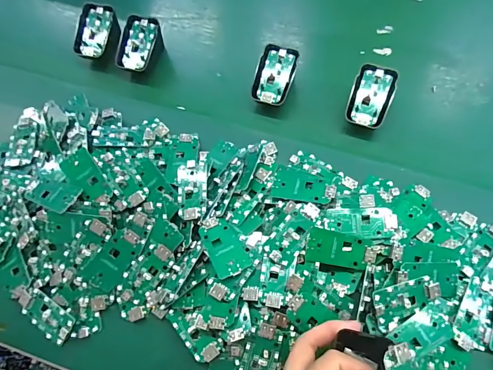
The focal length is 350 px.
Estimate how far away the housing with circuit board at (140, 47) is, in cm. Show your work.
Edges: (138, 15), (138, 73)
True size ≈ 7.3 cm
Size in the image = 73 − 15 = 58 px
Distance = focal length × true size / size in the image = 350 × 7.3 / 58 = 44.1 cm
